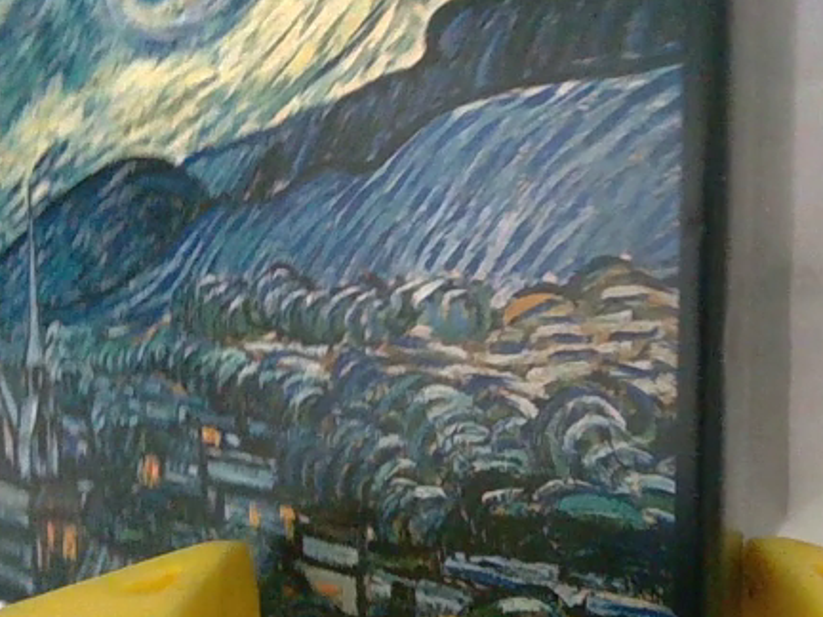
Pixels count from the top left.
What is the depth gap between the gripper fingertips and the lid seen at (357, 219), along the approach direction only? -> 1.5 centimetres
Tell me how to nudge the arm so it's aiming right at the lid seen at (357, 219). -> left by 1.6 centimetres; up by 4.2 centimetres
